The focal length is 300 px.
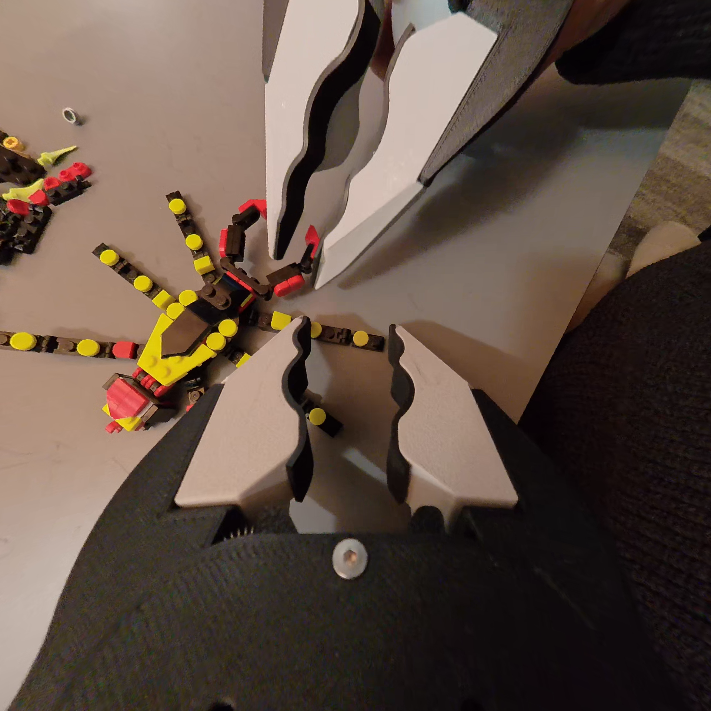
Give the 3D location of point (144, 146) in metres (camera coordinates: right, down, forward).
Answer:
(-0.127, -0.126, 0.179)

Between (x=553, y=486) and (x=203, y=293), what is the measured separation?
0.145 m

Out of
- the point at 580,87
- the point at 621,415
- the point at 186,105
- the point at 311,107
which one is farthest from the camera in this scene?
the point at 580,87

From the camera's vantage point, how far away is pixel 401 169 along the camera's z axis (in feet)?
0.346

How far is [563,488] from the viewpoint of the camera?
66 millimetres

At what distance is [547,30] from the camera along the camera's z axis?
0.082 meters

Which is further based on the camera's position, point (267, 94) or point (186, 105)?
point (186, 105)

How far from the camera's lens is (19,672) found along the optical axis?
0.119m

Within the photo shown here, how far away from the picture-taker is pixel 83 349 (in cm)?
13.9

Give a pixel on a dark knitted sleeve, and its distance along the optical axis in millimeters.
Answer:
[634,442], 121 millimeters

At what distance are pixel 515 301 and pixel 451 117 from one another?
0.345 feet

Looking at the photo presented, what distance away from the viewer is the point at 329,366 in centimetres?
15.5

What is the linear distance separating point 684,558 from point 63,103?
373 millimetres

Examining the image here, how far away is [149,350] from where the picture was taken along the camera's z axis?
133 millimetres

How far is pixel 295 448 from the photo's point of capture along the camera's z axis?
73 millimetres

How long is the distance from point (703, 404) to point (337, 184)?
0.201m

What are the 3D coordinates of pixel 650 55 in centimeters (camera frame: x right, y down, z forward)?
(14.3, -14.6, 14.5)

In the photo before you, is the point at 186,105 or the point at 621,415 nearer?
the point at 621,415
